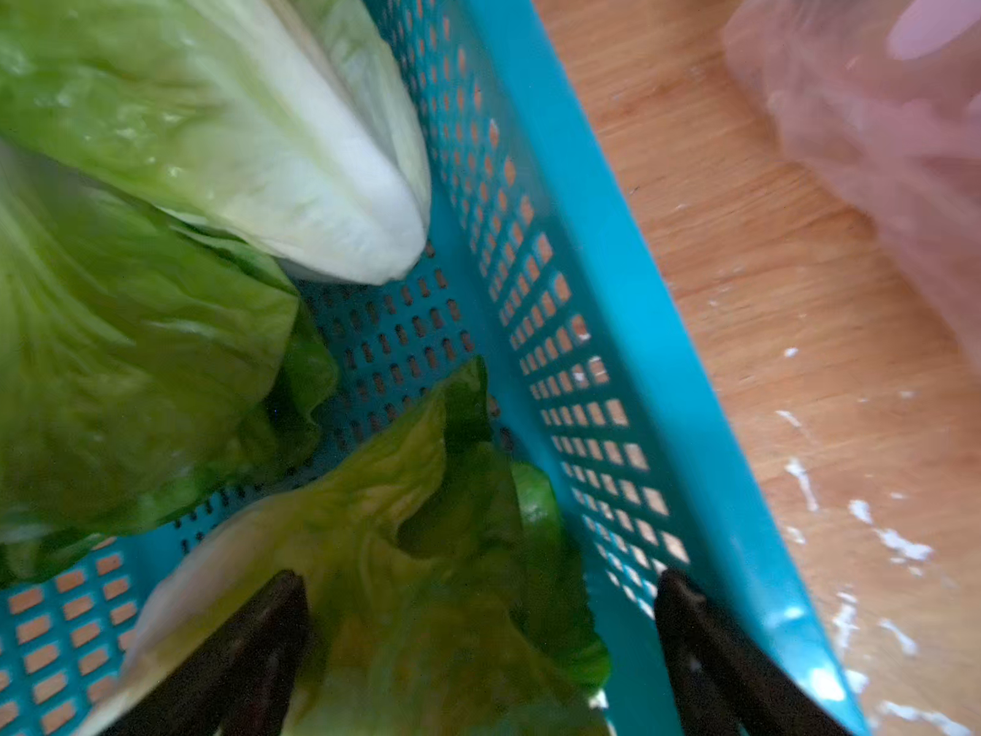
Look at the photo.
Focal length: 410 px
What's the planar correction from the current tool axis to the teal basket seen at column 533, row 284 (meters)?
right by 0.017 m / up by 0.050 m
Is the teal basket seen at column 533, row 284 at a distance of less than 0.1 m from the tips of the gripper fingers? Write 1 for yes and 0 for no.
1
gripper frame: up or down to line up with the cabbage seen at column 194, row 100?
up
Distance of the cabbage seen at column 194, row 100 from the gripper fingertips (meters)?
0.128 m
